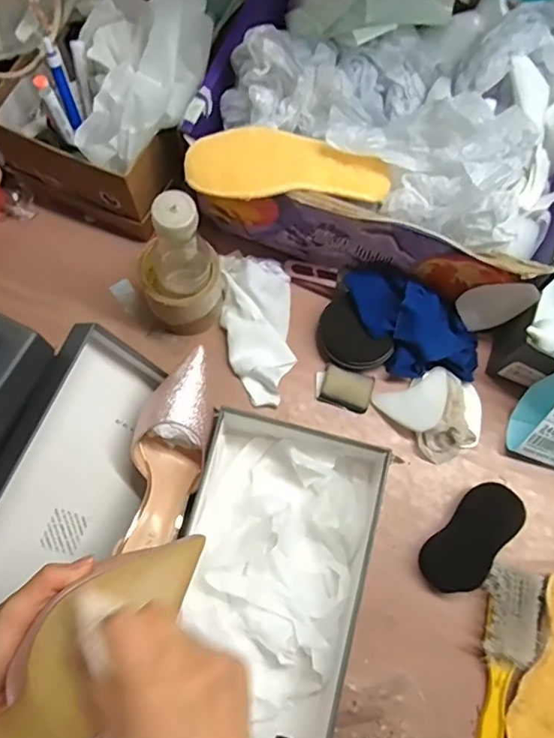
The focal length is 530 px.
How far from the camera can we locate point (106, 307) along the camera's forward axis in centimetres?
68.6

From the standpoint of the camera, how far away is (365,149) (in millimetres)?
563

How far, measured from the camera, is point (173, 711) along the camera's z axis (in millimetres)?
240

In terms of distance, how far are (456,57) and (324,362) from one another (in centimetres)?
37.8

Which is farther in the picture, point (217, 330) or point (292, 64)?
point (217, 330)

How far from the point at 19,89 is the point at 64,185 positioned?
0.366 ft

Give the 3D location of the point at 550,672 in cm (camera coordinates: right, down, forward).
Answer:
(28.5, 31.7, 51.5)

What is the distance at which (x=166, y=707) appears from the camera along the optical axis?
23.9 cm

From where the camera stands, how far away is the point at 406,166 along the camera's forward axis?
0.571 metres

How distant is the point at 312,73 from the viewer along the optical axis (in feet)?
1.984

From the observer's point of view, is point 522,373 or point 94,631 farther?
point 522,373

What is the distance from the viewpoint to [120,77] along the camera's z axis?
0.565 metres

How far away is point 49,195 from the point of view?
2.258 feet

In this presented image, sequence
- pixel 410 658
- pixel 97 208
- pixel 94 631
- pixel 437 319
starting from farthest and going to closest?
pixel 97 208 > pixel 437 319 > pixel 410 658 > pixel 94 631

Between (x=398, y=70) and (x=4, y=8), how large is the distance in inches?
16.93

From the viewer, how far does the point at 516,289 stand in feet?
1.871

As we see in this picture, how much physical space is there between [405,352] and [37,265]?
48.9cm

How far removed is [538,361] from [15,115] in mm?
650

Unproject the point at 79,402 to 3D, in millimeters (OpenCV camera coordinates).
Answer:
(-189, 34, 502)

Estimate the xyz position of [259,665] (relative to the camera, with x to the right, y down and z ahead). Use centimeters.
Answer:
(-1.8, 31.0, 51.4)

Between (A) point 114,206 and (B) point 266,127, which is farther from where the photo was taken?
(A) point 114,206

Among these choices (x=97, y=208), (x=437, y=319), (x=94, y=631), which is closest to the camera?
(x=94, y=631)

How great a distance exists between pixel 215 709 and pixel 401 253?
0.473 m
